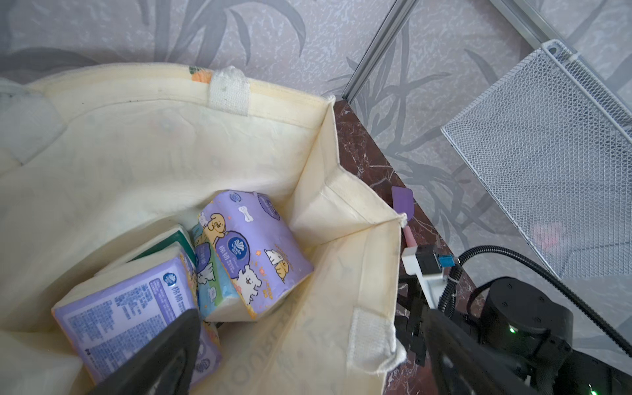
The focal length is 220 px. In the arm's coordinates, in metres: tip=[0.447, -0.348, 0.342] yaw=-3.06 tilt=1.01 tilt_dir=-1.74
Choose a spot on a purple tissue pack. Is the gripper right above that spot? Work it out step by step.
Purple tissue pack: at (266, 265)
Spot straight below the gripper: (252, 323)
Error right in the picture ≈ 0.003 m
Error up in the picture ≈ 0.052 m
Picture right, in the arm's axes = (cos(yaw), sin(yaw)) = (cos(-3.06), sin(-3.06)) = (-0.997, -0.082)
Picture up, in the arm's axes = (-sin(yaw), cos(yaw)) = (0.082, -0.997)
Move = error right × picture right + error up × picture up = 0.003 × (-0.997, -0.082) + 0.052 × (0.082, -0.997) = (0.001, -0.052) m
Goal = tip + move = (0.447, -0.348) + (0.001, -0.052) = (0.448, -0.400) m
Distance to move = √(0.001² + (-0.052)²) = 0.052 m
Lined up (within 0.02 m)? 0.052 ≥ 0.02, so no
